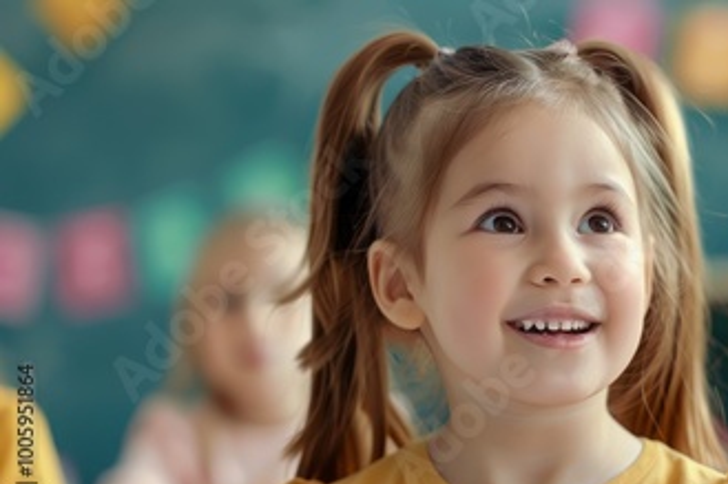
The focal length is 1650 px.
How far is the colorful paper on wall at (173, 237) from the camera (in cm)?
496.1
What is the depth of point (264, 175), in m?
4.934
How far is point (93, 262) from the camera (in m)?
4.984
